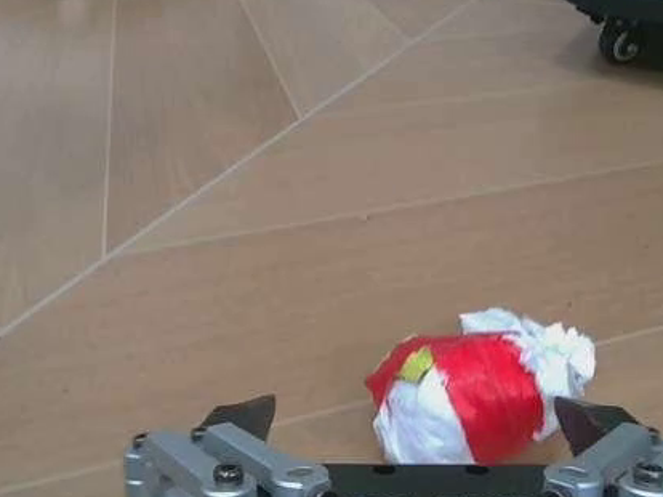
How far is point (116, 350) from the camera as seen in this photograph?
11.23 inches

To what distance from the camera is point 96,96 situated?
20.02 inches

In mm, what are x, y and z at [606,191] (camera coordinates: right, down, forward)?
(168, -35, 372)

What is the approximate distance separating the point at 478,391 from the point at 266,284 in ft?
0.489

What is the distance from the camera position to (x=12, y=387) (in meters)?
0.271

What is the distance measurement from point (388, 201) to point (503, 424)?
200 mm

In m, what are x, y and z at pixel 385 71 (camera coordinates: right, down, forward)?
(0.046, -0.151, 0.536)

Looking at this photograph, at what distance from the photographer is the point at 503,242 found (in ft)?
1.097

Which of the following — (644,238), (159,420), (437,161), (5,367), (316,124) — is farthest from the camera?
(316,124)

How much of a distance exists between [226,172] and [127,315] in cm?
13.5

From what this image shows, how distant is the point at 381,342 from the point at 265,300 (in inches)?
2.47

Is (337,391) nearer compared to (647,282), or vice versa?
(337,391)

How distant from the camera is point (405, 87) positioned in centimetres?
50.7

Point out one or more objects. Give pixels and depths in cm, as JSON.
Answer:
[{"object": "crumpled red-and-white wrapper", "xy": [471, 390], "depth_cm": 19.2}]

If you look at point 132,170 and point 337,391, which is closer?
point 337,391

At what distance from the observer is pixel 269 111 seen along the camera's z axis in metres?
0.478

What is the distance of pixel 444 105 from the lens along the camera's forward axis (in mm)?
479

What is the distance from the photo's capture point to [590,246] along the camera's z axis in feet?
1.076
